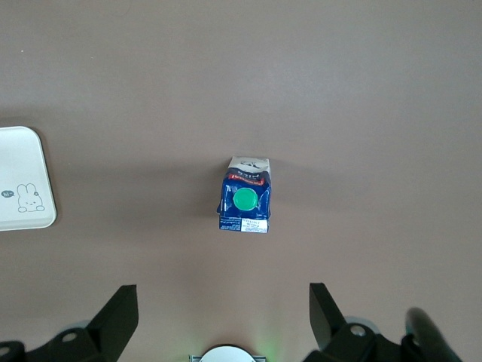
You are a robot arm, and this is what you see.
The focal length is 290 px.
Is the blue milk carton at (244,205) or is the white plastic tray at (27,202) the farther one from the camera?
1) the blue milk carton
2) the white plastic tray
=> 2) the white plastic tray
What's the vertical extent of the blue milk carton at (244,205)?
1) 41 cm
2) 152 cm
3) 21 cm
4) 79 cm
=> 3) 21 cm
